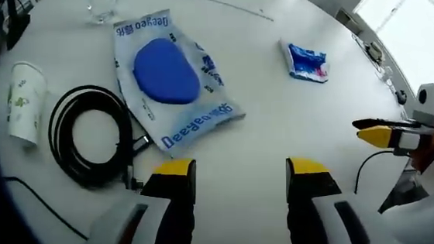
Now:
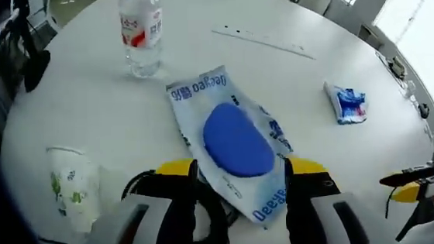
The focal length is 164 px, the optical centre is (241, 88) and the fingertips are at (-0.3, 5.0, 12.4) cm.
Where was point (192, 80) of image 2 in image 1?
[136, 20]
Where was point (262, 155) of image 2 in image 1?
[187, 85]
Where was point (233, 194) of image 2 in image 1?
[146, 115]
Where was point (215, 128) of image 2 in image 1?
[146, 56]
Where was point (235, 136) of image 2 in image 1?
[163, 64]
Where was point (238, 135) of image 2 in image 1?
[166, 64]
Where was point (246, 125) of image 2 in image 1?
[177, 58]
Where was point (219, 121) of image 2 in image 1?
[152, 51]
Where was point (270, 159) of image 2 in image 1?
[195, 89]
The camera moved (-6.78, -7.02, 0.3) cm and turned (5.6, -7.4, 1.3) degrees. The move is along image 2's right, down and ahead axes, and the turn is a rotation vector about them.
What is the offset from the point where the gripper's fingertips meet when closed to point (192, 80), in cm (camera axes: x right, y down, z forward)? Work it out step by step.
Same point in image 1: (136, 20)
Lens distortion: too large to triangulate
Depth by eye ~ 22.4 cm
Right of the camera ~ -6.9 cm
Down from the camera ~ -1.1 cm
From the fingertips = (right, down, depth) - fingertips = (-6.9, -1.1, 22.4) - (-0.3, 5.0, 12.4) = (-6.6, -6.1, 10.0) cm
Would the fingertips close on that exact spot? no
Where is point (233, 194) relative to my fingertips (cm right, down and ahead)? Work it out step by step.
Same point in image 1: (146, 115)
Lens distortion: too large to triangulate
Depth by eye ~ 15.4 cm
Right of the camera ~ -0.9 cm
Down from the camera ~ 11.8 cm
From the fingertips = (right, down, depth) - fingertips = (-0.9, 11.8, 15.4) - (-0.3, 5.0, 12.4) = (-0.6, 6.8, 3.0) cm
Would the fingertips close on that exact spot? no
